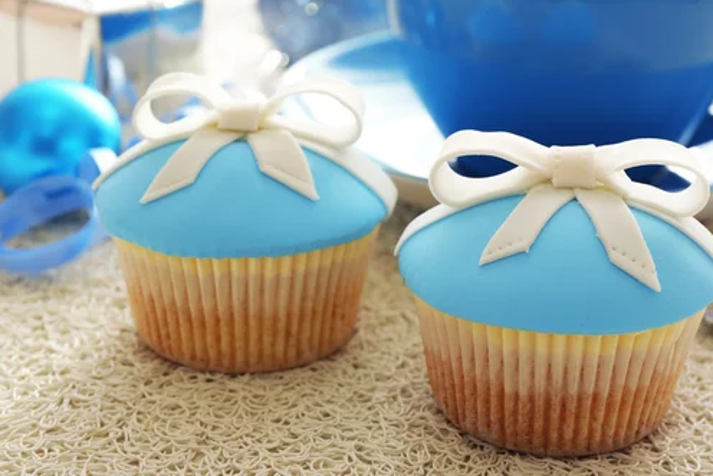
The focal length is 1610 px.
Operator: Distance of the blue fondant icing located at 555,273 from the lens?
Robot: Roughly 33 cm.
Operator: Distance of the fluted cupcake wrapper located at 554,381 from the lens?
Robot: Roughly 34 cm.
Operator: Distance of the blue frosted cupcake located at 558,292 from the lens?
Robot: Roughly 32 cm.
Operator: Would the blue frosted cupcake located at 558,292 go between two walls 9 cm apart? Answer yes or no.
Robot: Yes.
